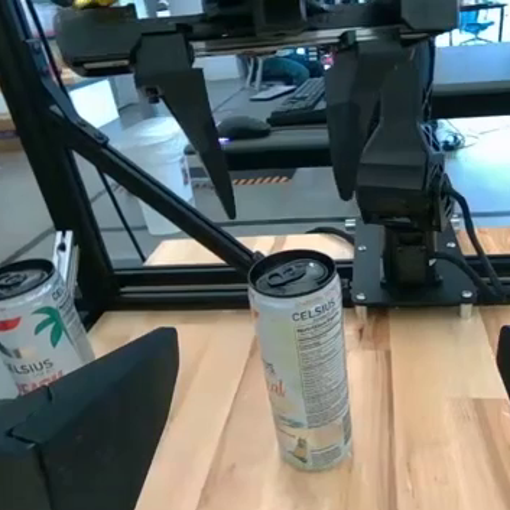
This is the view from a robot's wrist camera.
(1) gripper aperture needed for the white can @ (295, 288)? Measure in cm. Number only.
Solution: 5.0
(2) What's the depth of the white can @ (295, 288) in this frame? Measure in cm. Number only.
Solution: 27.4
